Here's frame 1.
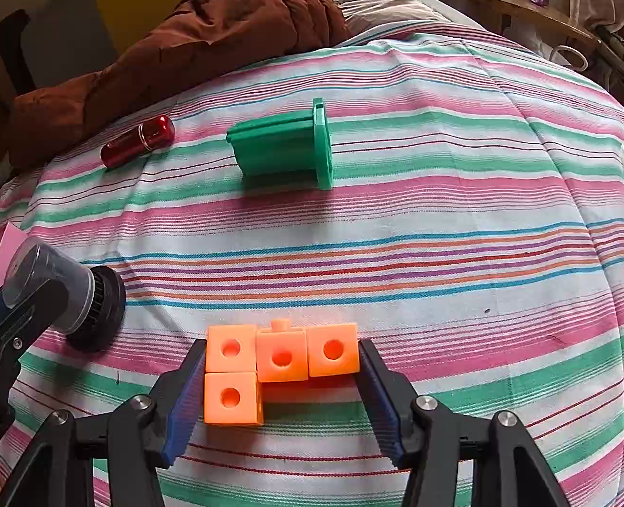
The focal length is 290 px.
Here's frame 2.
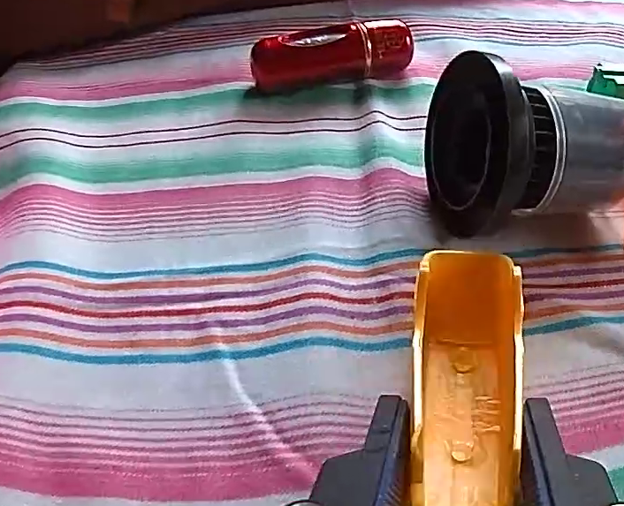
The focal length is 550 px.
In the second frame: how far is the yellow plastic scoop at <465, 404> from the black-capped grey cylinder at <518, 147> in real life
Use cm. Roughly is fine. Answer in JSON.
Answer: {"result_cm": 7}
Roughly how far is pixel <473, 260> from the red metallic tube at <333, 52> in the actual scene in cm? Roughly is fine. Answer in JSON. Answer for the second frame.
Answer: {"result_cm": 13}
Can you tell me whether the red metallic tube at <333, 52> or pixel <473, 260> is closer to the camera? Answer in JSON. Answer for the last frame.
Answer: {"result": "pixel <473, 260>"}
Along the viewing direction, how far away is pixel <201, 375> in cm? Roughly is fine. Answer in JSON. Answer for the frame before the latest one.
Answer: {"result_cm": 9}
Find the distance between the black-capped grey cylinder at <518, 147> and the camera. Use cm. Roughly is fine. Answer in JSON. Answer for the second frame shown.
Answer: {"result_cm": 14}
